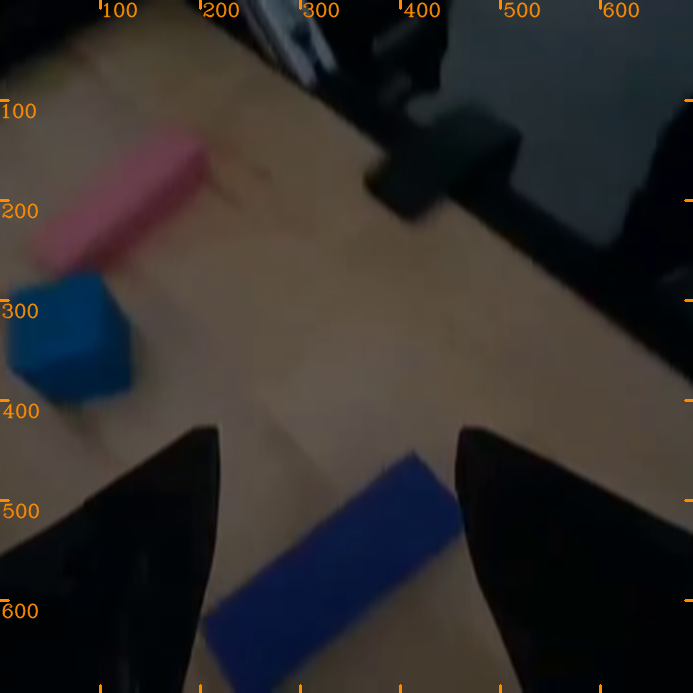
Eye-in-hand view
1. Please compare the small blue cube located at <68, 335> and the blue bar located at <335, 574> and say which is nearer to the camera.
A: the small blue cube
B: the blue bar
B: the blue bar
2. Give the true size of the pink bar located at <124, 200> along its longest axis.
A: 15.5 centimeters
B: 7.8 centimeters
B: 7.8 centimeters
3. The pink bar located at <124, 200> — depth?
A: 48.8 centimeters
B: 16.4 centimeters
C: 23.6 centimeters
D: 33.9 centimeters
C: 23.6 centimeters
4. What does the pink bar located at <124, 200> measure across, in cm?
2.7 centimeters
